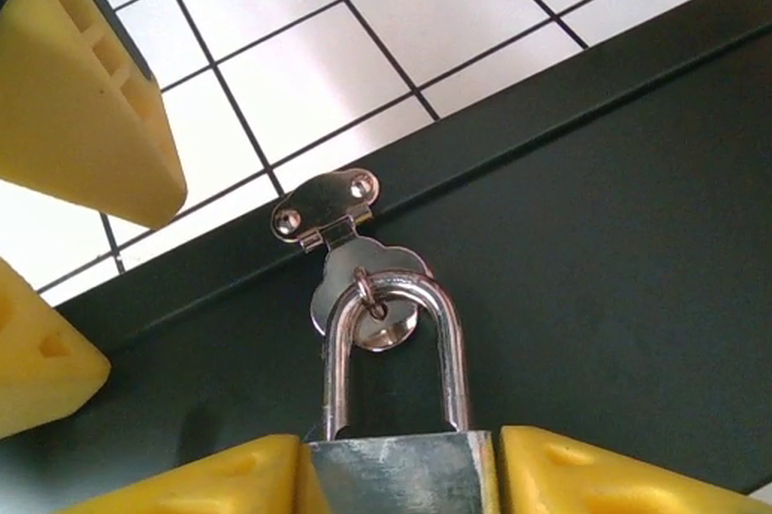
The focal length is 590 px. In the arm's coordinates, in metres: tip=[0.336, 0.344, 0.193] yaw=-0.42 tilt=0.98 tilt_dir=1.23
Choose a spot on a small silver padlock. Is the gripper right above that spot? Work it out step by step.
Small silver padlock: at (397, 508)
Spot straight below the gripper: (397, 463)
Offset right in the picture ~ 0.001 m
Offset up in the picture ~ -0.007 m
Picture right, in the arm's axes = (cos(yaw), sin(yaw)) = (cos(-0.42), sin(-0.42)) = (0.913, -0.408)
Picture up, in the arm's axes = (-sin(yaw), cos(yaw)) = (0.408, 0.913)
Move = offset right * picture right + offset up * picture up = 0.001 * (0.913, -0.408) + (-0.007) * (0.408, 0.913) = (-0.002, -0.007) m
New position = tip + move = (0.336, 0.344) + (-0.002, -0.007) = (0.334, 0.337) m
Length of the move = sqrt((-0.002)**2 + (-0.007)**2) = 0.007 m
Lined up (within 0.02 m)? 0.007 < 0.02, so yes
